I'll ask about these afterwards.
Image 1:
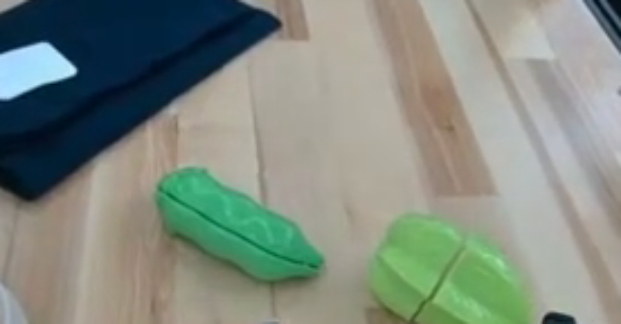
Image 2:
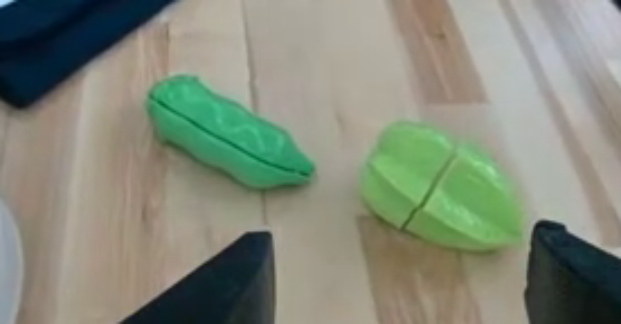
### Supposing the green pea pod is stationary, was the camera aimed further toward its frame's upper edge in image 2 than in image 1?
no

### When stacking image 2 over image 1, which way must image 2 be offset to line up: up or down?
down

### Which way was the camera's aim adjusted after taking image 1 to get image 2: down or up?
down

